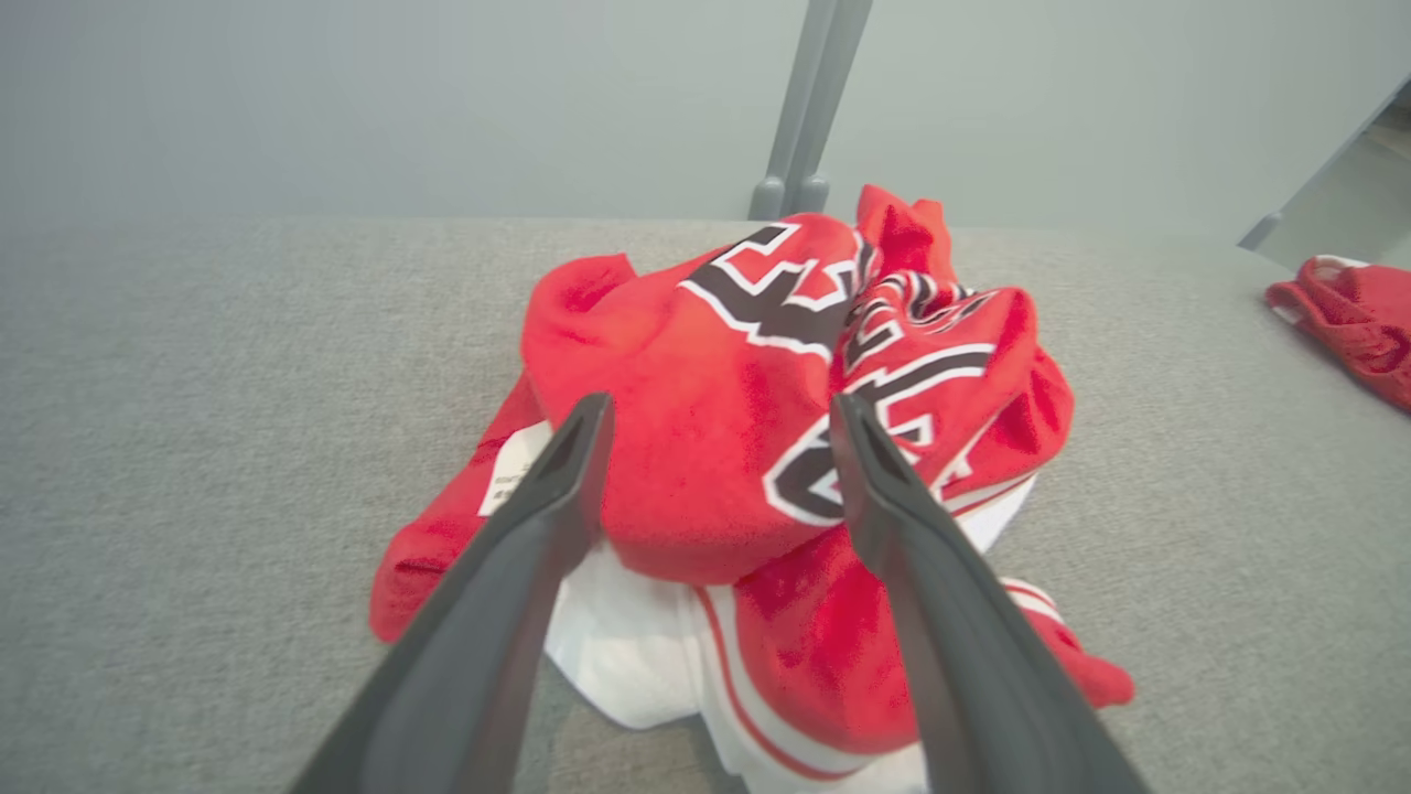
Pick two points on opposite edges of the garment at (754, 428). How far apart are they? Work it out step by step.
Physical span ≈ 15.7 cm
Edges: (625, 724), (845, 224)
Apparent span = √((845 − 625)² + (724 − 224)²) = 546 px
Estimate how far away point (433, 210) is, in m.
0.588
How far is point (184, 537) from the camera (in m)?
0.164
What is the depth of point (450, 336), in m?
0.237
